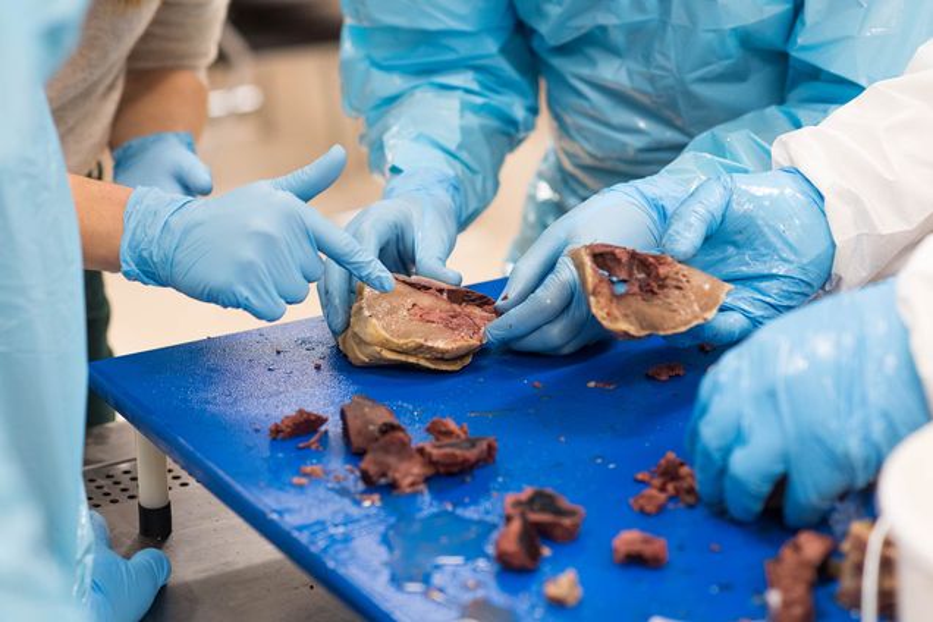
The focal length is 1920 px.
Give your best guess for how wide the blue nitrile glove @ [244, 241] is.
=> 0.10 metres
